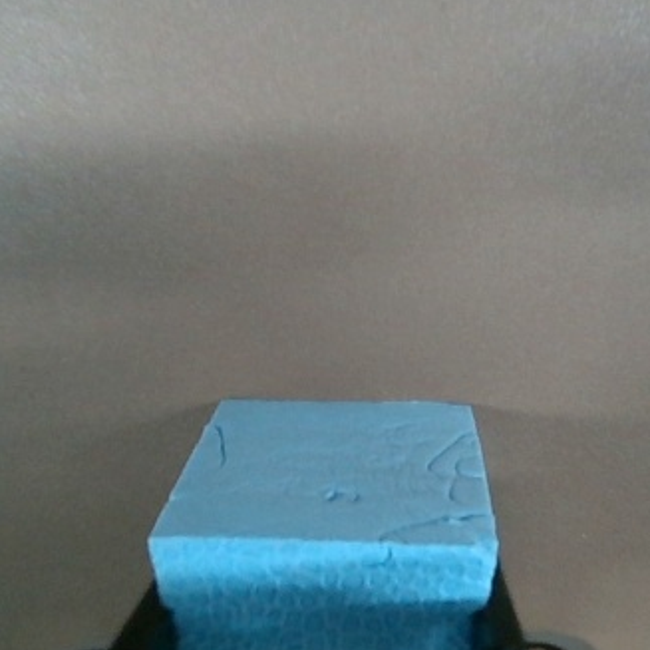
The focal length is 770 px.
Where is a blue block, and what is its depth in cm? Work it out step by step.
Pixel: (323, 543)
Edges: (162, 594), (487, 594)
Span in pixels = 487 − 162 = 325 px
Actual span ≈ 5.7 cm
Depth = focal length × actual span / span in pixels = 770 × 5.7 / 325 = 13.5 cm
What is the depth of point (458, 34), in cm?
15.7
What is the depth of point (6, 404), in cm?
18.5
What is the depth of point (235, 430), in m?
0.163
